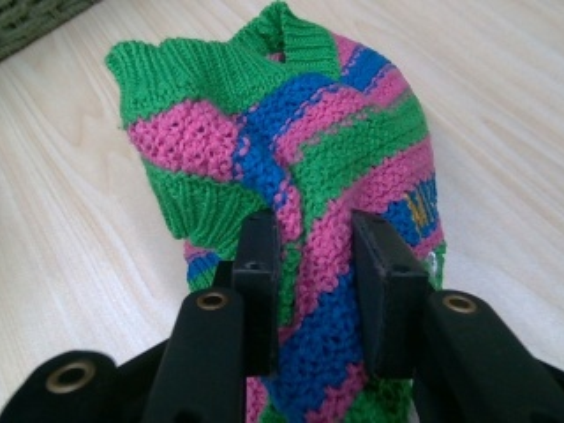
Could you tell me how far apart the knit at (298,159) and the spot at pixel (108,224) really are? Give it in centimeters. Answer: 15 centimetres
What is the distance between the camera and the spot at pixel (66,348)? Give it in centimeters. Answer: 19 centimetres
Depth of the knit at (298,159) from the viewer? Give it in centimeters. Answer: 10 centimetres
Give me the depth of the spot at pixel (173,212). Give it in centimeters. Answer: 10 centimetres
